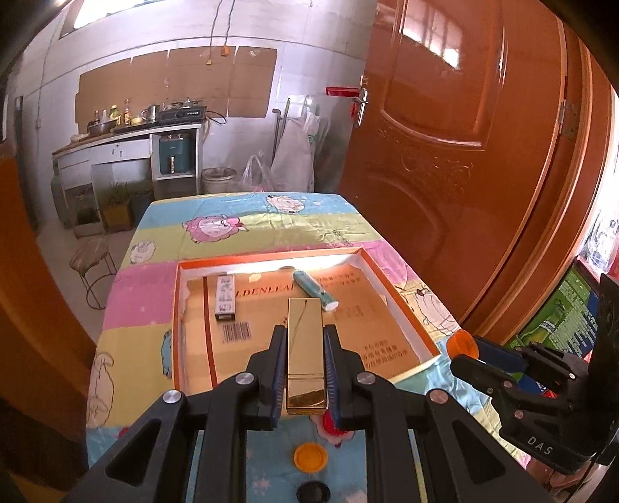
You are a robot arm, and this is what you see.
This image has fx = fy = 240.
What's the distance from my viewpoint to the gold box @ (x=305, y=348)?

Somewhere near 4.2 inches.

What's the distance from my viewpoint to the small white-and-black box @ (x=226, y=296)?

Somewhere near 11.4 inches.

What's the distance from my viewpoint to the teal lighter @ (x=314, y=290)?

Somewhere near 13.0 inches.

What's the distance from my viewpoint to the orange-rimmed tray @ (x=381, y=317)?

Somewhere near 12.6 inches.

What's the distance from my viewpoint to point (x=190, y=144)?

Somewhere near 54.7 inches.

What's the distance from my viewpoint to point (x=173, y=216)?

Somewhere near 18.5 inches.

